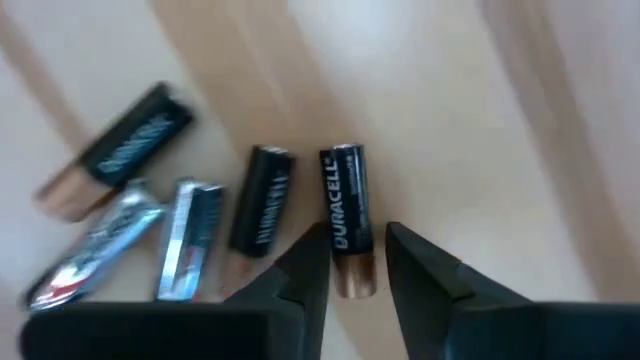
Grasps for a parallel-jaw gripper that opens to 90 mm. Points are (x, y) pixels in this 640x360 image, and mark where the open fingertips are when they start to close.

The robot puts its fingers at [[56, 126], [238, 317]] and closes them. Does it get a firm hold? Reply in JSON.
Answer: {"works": true}

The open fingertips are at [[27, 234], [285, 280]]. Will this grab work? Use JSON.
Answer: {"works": true}

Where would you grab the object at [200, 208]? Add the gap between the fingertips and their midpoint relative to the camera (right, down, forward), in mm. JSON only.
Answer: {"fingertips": [[21, 171], [295, 258]], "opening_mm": 87, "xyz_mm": [-50, 11, 103]}

